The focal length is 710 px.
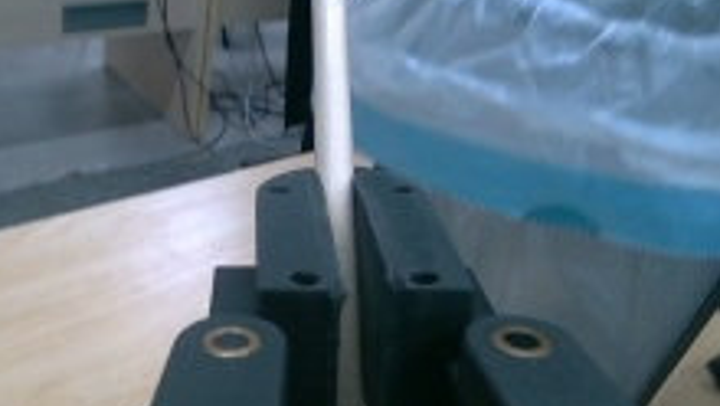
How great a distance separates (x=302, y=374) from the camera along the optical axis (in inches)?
3.12

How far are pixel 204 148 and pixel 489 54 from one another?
65.16 inches

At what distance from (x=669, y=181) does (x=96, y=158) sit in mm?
1652

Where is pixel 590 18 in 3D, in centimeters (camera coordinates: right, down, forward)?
(8.4, -6.9, 27.6)

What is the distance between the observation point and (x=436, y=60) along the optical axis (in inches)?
11.49

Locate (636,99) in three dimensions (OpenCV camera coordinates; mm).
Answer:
(98, -37, 270)

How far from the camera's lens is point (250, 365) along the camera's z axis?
6.7cm

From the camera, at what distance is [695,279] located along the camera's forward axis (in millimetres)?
348

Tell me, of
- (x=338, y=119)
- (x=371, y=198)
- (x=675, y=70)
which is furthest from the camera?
(x=675, y=70)

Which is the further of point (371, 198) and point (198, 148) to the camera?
point (198, 148)

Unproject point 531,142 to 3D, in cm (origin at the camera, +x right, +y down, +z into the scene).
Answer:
(6.3, -2.3, 27.7)

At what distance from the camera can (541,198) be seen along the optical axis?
28.5 cm

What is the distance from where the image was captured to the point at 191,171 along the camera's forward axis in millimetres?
1763

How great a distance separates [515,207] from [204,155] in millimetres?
1620

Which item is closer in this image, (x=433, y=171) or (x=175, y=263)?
(x=433, y=171)

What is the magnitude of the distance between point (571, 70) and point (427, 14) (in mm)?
61

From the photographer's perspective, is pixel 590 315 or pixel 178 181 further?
pixel 178 181

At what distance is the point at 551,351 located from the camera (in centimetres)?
7.4

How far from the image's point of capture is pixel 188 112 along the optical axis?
1.87 metres

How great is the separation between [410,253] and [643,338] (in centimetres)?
32.0

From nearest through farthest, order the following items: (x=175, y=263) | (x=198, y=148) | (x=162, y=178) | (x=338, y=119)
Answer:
1. (x=338, y=119)
2. (x=175, y=263)
3. (x=162, y=178)
4. (x=198, y=148)

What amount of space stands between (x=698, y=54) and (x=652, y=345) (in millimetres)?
165

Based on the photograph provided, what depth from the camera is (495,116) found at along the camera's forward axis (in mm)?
278
